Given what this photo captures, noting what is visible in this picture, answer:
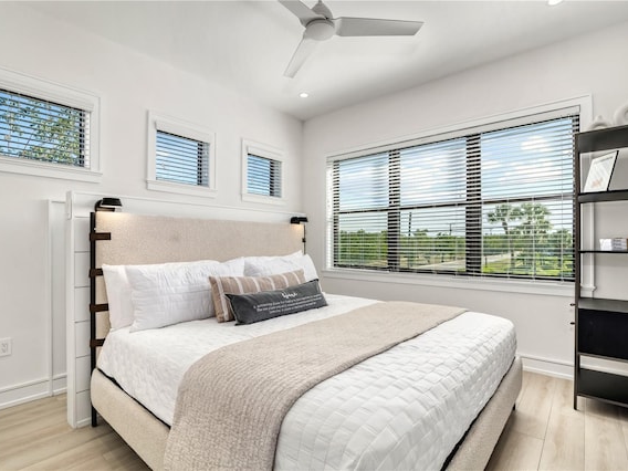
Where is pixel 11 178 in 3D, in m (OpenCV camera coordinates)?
(-2.10, -0.40, 2.50)

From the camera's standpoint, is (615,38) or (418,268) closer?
(615,38)

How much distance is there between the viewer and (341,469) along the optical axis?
941 mm

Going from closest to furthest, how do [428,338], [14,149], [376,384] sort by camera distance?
[376,384] < [428,338] < [14,149]

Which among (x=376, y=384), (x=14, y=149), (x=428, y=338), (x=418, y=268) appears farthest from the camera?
(x=418, y=268)

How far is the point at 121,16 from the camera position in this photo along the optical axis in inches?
103

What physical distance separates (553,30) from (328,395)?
3179mm

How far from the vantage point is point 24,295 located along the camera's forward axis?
8.39ft

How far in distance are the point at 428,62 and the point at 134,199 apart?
2.79m

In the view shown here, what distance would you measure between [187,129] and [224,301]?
195 centimetres

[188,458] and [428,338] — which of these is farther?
[428,338]

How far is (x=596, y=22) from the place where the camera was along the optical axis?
8.45ft

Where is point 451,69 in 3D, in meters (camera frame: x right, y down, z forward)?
(1.30, -1.57, 3.27)

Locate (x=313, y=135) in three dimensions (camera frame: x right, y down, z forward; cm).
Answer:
(0, -131, 458)

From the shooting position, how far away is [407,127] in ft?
12.2

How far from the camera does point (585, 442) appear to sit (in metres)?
1.92

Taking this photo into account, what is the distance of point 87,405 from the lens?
2.24 m

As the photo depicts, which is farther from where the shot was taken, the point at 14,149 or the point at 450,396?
the point at 14,149

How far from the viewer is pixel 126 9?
2.55 meters

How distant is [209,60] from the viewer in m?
3.20

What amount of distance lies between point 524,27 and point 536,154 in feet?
3.31

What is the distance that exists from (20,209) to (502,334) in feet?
10.8

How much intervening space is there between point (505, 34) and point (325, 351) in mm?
2835
